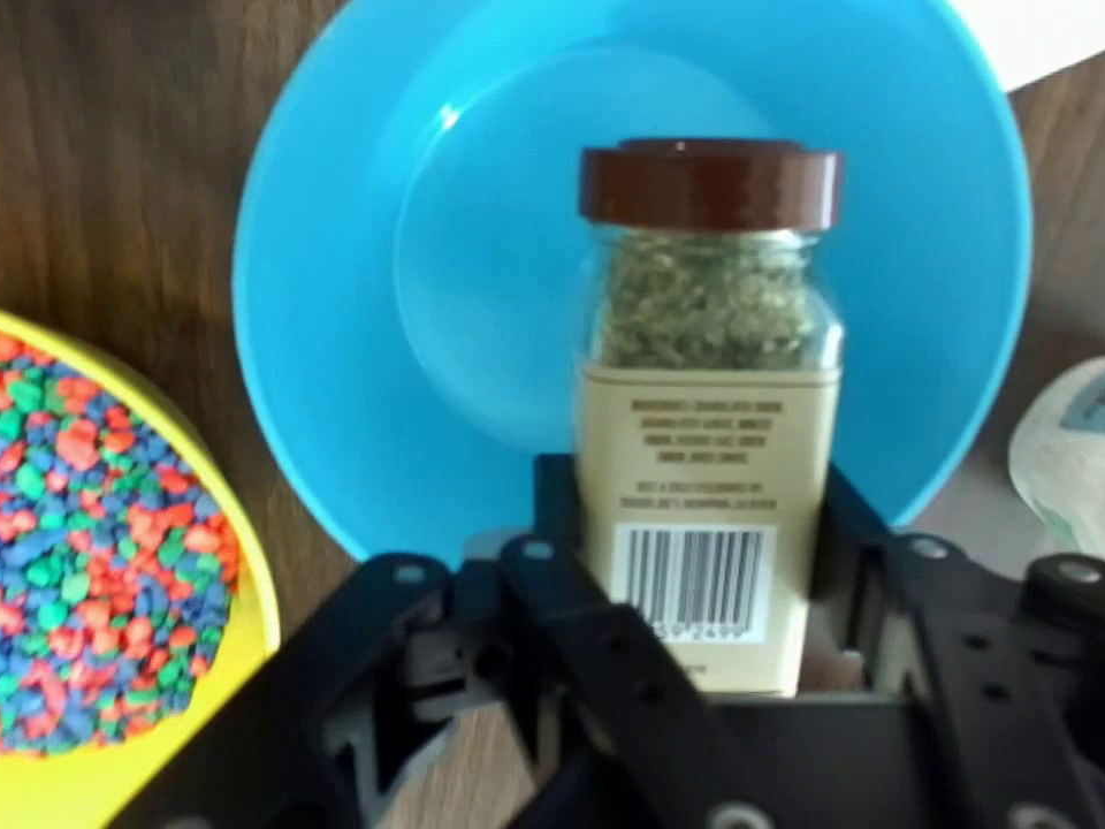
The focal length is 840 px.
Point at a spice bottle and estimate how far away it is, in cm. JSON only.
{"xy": [710, 364], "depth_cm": 13.2}
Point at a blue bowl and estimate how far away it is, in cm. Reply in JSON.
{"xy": [413, 237], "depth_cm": 23.8}
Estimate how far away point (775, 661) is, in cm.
14.9
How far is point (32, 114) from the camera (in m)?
0.222
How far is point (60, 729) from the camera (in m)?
0.250
